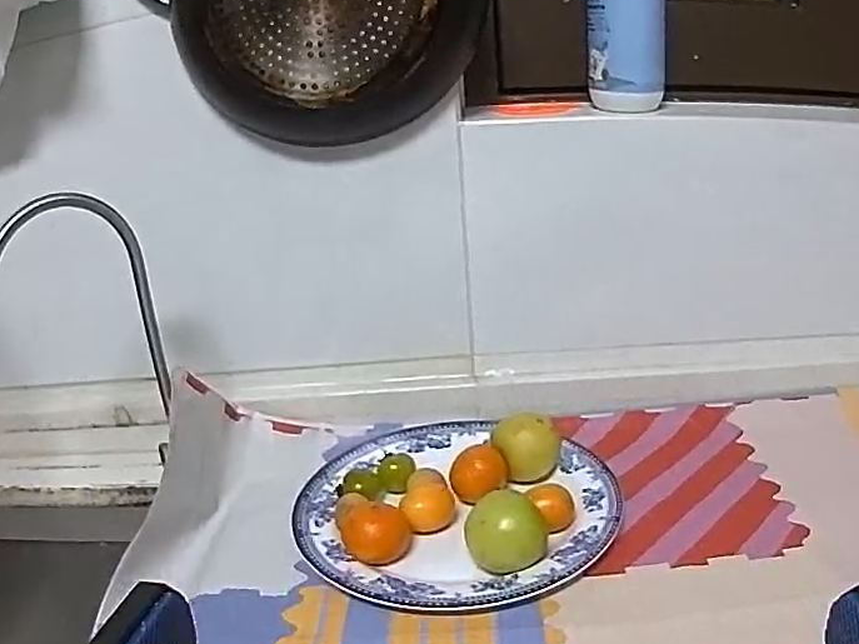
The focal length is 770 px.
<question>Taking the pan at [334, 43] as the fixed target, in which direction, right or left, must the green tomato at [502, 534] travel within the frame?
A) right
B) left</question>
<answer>B</answer>
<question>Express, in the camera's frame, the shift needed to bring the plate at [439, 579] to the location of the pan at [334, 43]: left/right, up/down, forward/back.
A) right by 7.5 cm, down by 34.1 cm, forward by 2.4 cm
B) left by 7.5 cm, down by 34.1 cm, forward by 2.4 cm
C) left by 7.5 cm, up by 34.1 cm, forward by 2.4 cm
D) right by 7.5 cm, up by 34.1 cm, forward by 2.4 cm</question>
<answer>C</answer>
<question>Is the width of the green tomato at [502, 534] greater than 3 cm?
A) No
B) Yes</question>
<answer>B</answer>
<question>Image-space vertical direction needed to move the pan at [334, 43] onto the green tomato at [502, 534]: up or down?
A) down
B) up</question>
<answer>A</answer>
